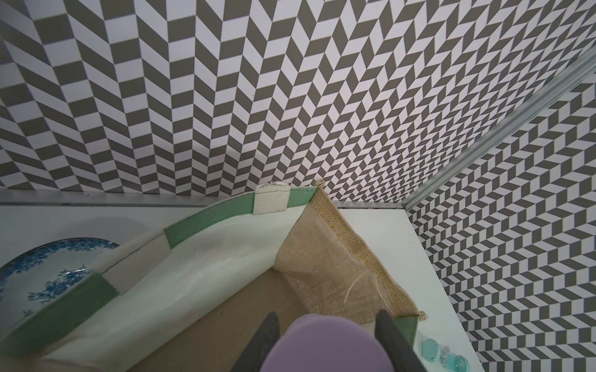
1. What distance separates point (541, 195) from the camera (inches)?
Around 19.4 inches.
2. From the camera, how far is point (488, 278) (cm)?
Depth: 58.9 centimeters.
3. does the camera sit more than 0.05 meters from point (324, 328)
yes
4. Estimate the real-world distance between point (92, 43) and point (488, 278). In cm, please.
I'd say 89.6 centimeters.
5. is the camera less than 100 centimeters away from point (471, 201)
yes
